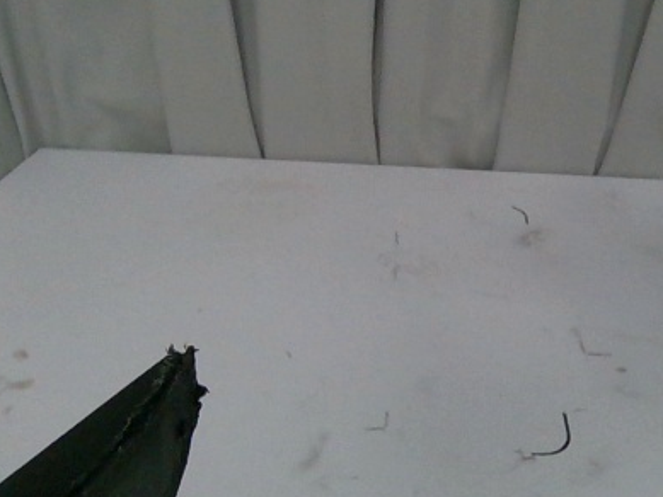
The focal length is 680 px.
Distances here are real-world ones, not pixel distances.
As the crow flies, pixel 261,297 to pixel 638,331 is 280 millimetres.
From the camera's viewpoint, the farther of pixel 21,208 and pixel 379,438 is pixel 21,208.
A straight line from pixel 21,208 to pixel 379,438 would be 416 millimetres long.
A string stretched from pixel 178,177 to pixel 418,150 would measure 239 millimetres.
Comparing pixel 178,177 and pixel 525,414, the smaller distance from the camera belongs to pixel 525,414.
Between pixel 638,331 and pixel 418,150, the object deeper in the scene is pixel 418,150.
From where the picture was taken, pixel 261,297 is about 525 millimetres away.
